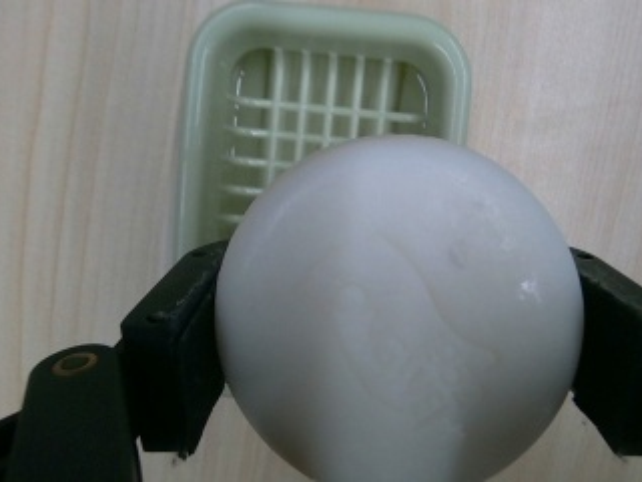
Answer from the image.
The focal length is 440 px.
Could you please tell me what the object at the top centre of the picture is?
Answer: A pale green soap dish
Between the surface at (598, 410) and the surface at (398, 41), which is nearer the lens?
Answer: surface at (598, 410)
From the viewpoint of this shot, is the green soap dish at (211, 91) under 20 cm away? Reply YES or NO.
Answer: YES
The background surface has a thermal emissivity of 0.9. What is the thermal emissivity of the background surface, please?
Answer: 0.9
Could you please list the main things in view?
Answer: White round object, green dish, black gripper, wooden surface
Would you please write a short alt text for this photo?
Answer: A black gripper holds a smooth white round object above a pale green dish on a light wooden surface.
Work out how far the surface at (205, 169) is from the camera's viewpoint. I need it in centimetres.
Answer: 13.8
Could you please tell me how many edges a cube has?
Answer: 12 edges
From the camera, how far is the surface at (430, 37) in centimetres?
Answer: 12.6
